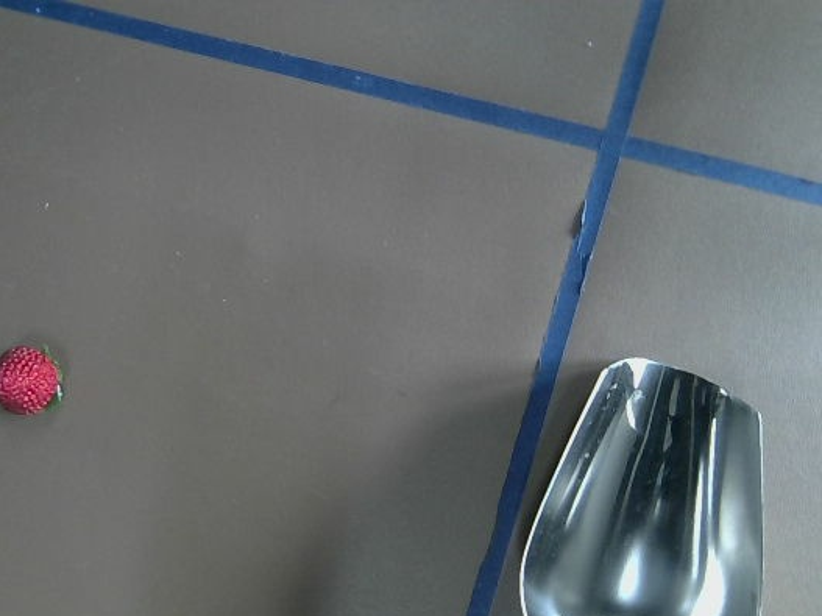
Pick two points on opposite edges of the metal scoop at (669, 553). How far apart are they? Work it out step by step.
Actual size ~ 10.0 cm
Opposite edges: (524, 553), (761, 553)
Size in pixels = 761 - 524 = 237 px
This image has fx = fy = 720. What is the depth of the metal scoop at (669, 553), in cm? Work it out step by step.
Distance from the camera = focal length * actual size / size in pixels = 720 * 10.0 / 237 = 30.4 cm
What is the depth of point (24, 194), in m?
0.360
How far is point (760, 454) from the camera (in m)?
0.311
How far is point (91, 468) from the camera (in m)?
0.358
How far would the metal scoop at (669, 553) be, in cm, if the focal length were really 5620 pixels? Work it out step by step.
Distance from the camera = focal length * actual size / size in pixels = 5620 * 10.0 / 237 = 237.1 cm
